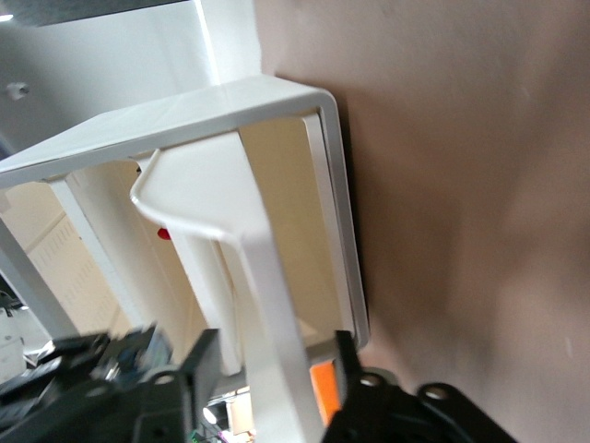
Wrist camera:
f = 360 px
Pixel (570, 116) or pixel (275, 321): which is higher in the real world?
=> Pixel (275, 321)
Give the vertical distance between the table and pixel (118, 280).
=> 22 cm
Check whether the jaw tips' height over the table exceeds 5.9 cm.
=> Yep
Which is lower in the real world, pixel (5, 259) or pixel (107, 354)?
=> Pixel (107, 354)
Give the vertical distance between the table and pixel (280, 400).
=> 11 cm
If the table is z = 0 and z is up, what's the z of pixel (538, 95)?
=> 0 cm
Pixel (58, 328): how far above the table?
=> 29 cm
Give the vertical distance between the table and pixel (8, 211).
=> 28 cm
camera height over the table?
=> 9 cm
